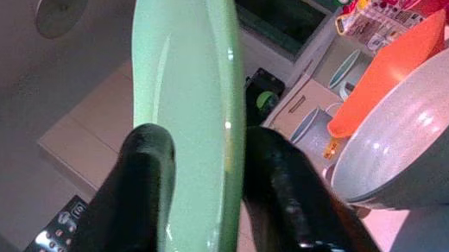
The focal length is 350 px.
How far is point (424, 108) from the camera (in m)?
0.291
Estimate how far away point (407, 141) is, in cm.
29.7
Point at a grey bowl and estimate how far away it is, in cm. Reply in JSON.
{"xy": [402, 142], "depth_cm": 29.9}
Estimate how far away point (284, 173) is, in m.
0.069
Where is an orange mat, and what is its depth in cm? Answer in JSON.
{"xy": [386, 68], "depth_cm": 46.0}
